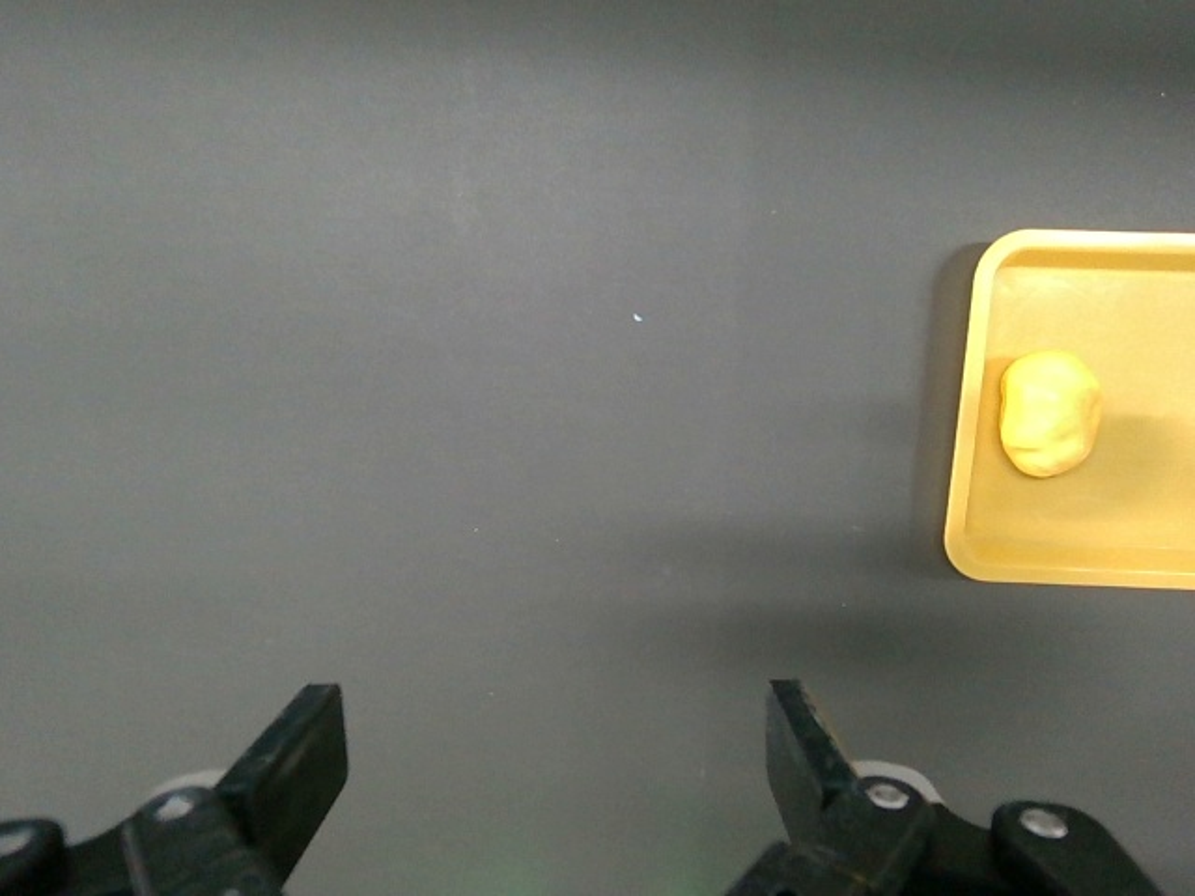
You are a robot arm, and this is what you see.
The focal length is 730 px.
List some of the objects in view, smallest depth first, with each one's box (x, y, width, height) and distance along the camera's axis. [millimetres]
1. yellow dough lump: [999, 351, 103, 127]; 508 mm
2. yellow plastic tray: [945, 230, 250, 358]; 541 mm

